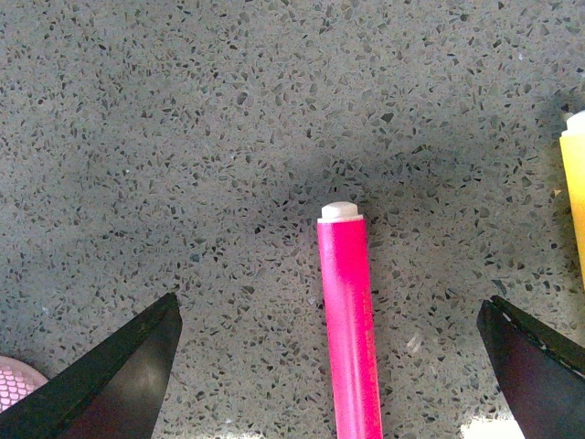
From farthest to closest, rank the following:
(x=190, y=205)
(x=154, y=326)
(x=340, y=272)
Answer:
(x=190, y=205), (x=340, y=272), (x=154, y=326)

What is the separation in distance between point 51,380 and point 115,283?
0.079 m

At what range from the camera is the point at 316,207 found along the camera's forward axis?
0.407 feet

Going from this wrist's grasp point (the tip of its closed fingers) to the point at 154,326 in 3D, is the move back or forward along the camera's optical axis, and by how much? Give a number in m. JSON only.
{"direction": "back", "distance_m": 0.017}

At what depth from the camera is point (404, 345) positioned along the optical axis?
0.121m

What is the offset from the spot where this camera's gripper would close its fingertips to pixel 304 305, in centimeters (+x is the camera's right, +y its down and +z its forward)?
(-0.4, 0.6, 2.6)

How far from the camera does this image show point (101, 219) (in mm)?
140

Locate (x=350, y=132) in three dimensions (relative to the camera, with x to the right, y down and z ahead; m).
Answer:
(0.019, -0.030, 0.120)

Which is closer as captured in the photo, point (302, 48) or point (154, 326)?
point (154, 326)

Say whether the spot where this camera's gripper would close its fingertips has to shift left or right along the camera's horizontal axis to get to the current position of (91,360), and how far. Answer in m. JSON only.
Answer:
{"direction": "left", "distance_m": 0.048}

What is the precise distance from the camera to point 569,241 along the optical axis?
110 millimetres

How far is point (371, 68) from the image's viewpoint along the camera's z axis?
0.387 ft

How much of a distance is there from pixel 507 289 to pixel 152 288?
12.4cm

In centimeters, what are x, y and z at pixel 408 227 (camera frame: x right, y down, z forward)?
(3.8, 0.1, 11.9)

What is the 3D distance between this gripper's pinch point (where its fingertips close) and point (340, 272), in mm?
15

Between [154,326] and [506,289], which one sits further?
[506,289]

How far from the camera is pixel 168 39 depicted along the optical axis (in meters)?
0.131

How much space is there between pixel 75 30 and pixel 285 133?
93mm

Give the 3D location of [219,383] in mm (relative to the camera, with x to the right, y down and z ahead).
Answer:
(-27, 59, 135)

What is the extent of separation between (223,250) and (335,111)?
0.062 metres

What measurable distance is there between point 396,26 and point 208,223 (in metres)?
0.091

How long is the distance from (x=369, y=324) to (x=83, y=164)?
12.2 cm

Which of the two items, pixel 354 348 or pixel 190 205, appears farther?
pixel 190 205

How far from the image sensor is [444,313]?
0.118 metres

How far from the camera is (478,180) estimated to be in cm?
11.4

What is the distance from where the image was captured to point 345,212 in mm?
113

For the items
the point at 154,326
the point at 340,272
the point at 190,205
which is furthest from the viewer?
the point at 190,205
